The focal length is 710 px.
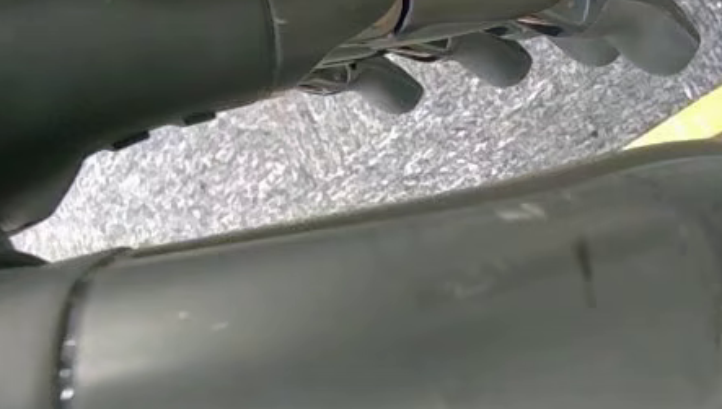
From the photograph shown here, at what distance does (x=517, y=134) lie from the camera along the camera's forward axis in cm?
88.2

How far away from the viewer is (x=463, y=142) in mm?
931

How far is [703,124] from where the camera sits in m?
0.705

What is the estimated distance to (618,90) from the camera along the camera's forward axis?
786 mm

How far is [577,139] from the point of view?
828mm
